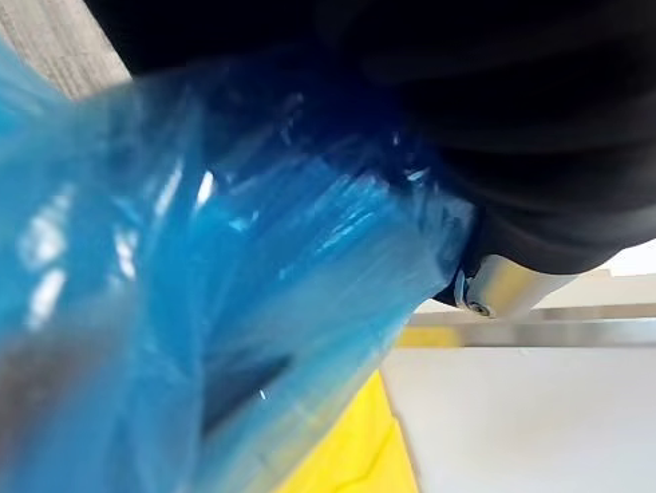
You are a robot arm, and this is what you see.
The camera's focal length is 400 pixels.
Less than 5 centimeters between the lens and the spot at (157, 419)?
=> Nope.
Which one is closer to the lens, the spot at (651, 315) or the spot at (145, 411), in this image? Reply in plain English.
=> The spot at (145, 411) is nearer.
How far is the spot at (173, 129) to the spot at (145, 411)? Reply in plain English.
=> Roughly 6 centimeters.
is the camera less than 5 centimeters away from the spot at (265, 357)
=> Nope.
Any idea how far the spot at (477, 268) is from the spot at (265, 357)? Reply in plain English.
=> About 5 centimeters, straight-line.
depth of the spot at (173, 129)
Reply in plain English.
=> Around 8 centimeters.
